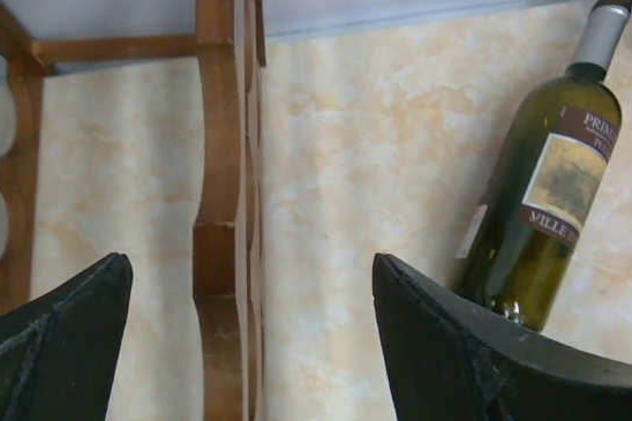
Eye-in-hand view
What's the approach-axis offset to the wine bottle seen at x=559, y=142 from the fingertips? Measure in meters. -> roughly 0.186 meters
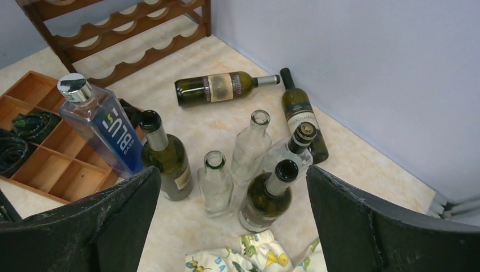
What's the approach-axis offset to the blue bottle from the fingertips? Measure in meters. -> roughly 0.163 meters
